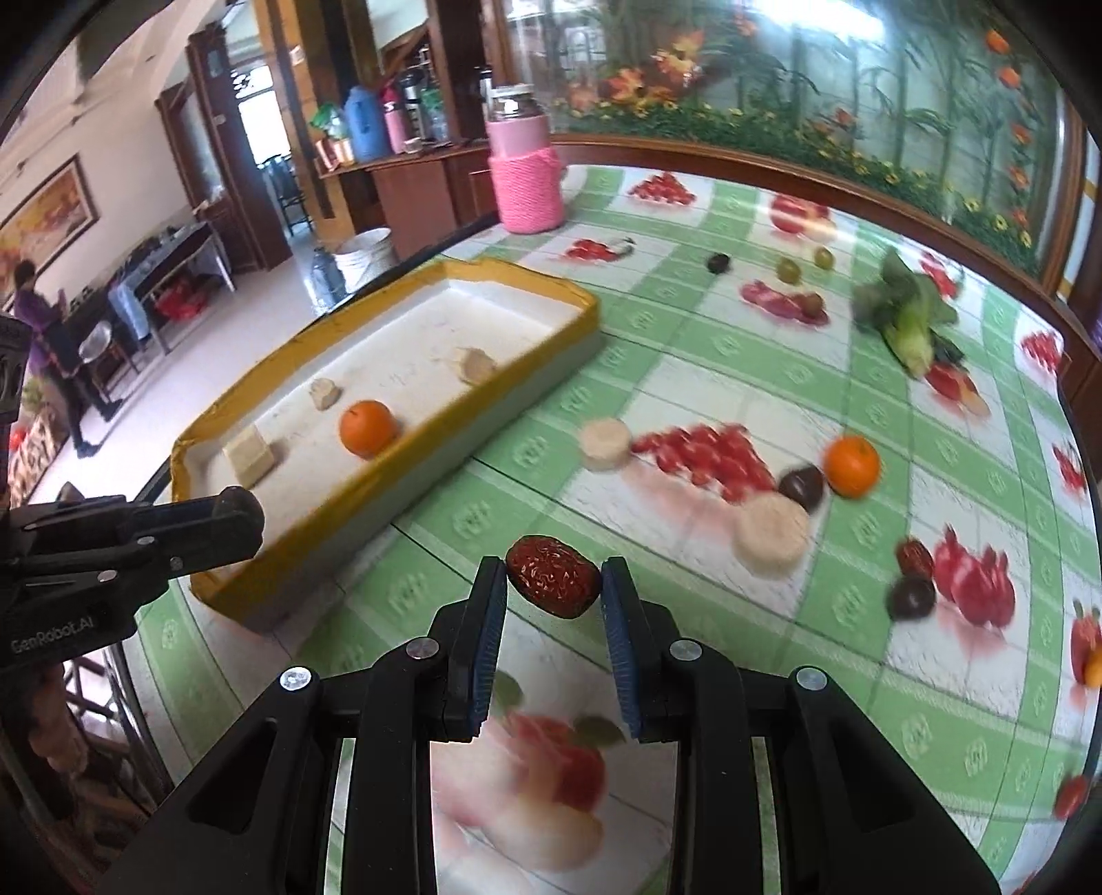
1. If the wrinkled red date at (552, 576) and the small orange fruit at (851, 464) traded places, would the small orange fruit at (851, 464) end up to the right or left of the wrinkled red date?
left
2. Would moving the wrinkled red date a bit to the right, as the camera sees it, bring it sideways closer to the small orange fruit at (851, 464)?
yes
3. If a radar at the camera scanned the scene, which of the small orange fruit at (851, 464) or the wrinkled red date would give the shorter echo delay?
the wrinkled red date
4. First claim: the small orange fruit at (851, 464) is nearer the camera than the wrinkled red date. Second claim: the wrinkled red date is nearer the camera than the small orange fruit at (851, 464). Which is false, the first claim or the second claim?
the first claim
